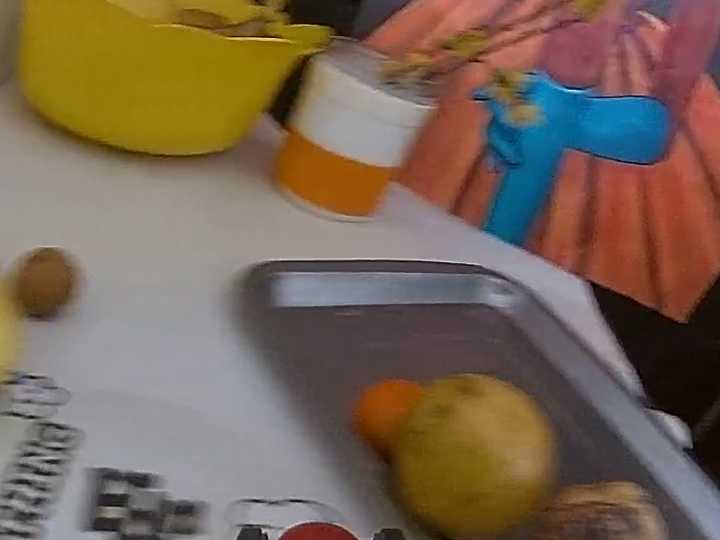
If the orange-and-white cup is tapped gently on its left side as the camera sees it, so it shifts a bit, are the large yellow-green fruit @ x=474, y=456 and the orange-and-white cup further apart or closer together afterwards?
=> closer together
To check whether a tray fits between them, you run a ruler from the orange-and-white cup toward the large yellow-green fruit @ x=474, y=456. Which way in the picture does it point, left or right?
=> right
If this picture were projected onto a screen, which side would the yellow bowl @ x=148, y=82 be on for the audience in front: right or left?
=> left
Would the orange-and-white cup have a smaller row number than the large yellow-green fruit @ x=474, y=456 in an image array where row 0 is the top?
=> yes
If the gripper traveled in a straight line from the camera to each object, which trip would be shorter, the orange-and-white cup or the large yellow-green fruit @ x=474, y=456?
=> the large yellow-green fruit
Does reaching the orange-and-white cup with the camera take a longer move than reaching the large yellow-green fruit @ x=474, y=456?
=> yes
